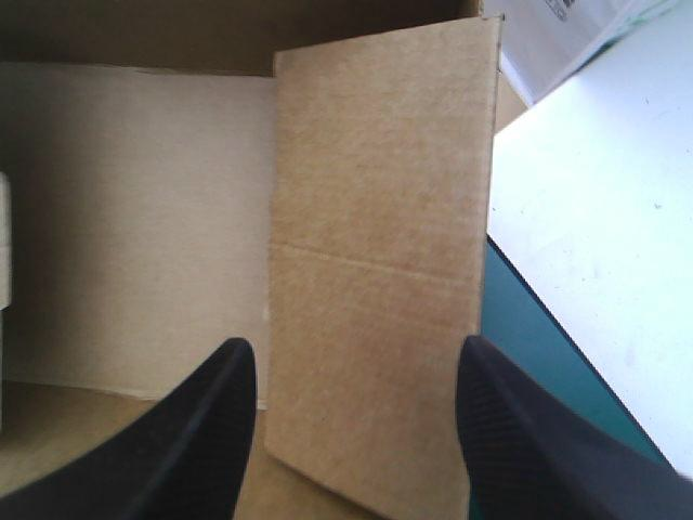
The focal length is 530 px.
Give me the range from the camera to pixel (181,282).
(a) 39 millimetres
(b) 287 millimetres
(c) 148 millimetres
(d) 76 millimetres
(b)
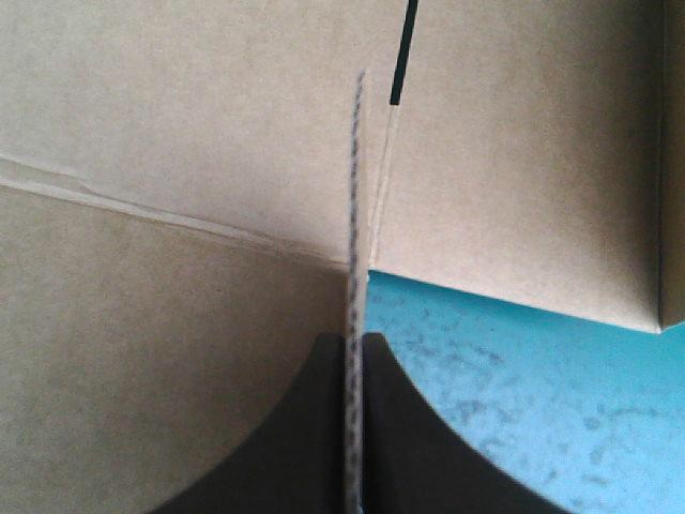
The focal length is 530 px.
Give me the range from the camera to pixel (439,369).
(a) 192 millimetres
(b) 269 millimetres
(a)
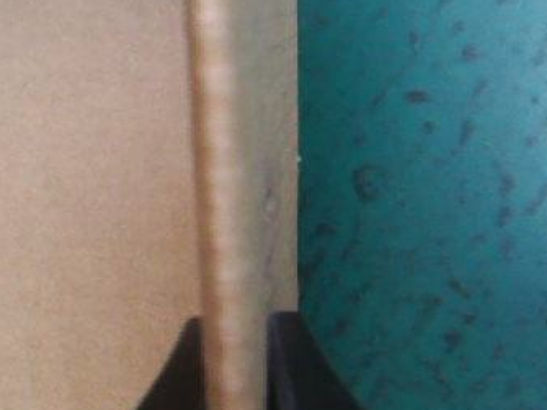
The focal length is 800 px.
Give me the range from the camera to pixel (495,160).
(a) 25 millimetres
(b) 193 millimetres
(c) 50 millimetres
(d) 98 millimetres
(b)
